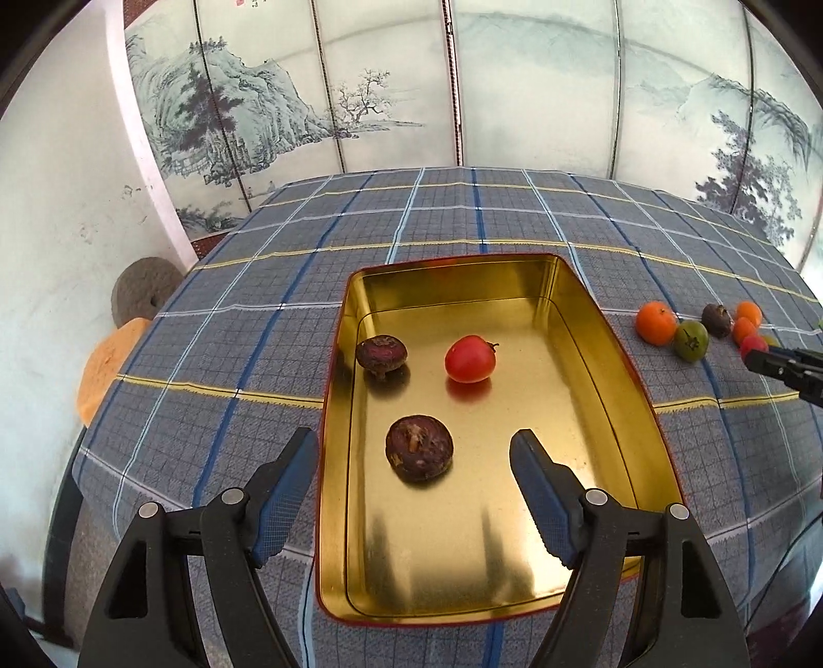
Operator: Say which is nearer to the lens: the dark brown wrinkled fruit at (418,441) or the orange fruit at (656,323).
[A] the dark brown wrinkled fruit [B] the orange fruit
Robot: [A] the dark brown wrinkled fruit
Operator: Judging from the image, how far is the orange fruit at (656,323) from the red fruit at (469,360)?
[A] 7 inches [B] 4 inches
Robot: [A] 7 inches
